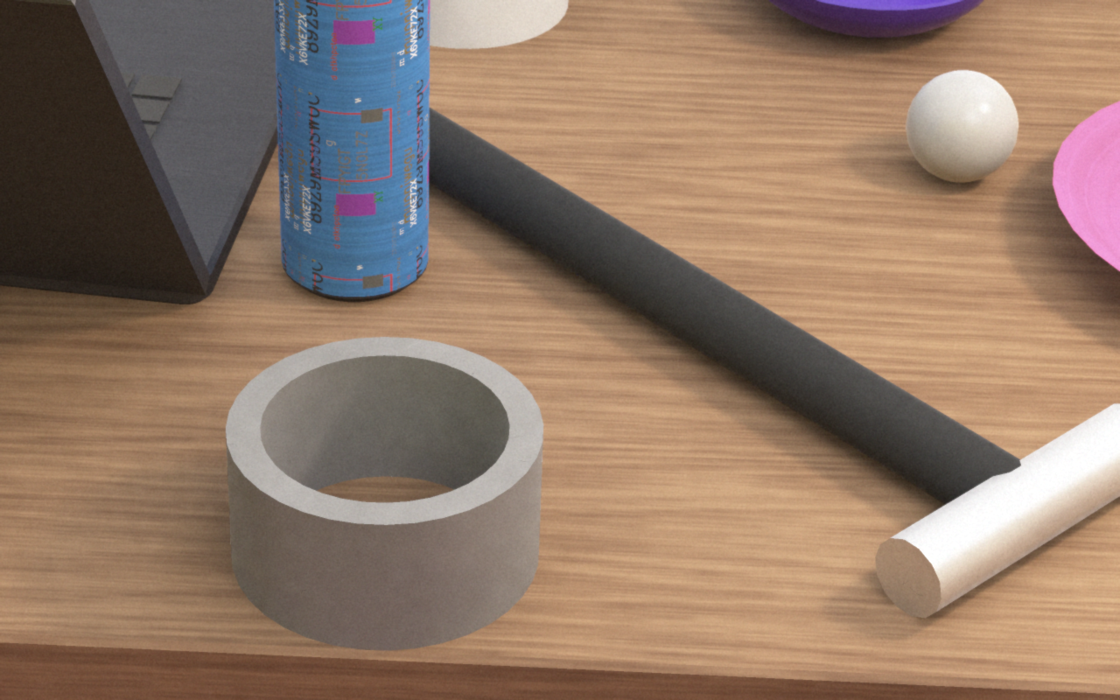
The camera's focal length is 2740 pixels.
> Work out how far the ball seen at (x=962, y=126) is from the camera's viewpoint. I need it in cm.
~103.2 centimetres
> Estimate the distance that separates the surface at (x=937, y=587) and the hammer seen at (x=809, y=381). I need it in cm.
~10.6 centimetres
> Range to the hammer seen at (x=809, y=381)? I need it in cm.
~91.1 centimetres
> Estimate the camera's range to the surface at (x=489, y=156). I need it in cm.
~101.5 centimetres
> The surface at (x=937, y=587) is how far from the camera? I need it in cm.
~83.0 centimetres
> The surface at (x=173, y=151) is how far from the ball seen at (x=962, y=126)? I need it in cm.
~29.8 centimetres
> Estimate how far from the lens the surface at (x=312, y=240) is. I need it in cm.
~96.2 centimetres
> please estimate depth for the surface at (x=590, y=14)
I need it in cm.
~116.5 centimetres
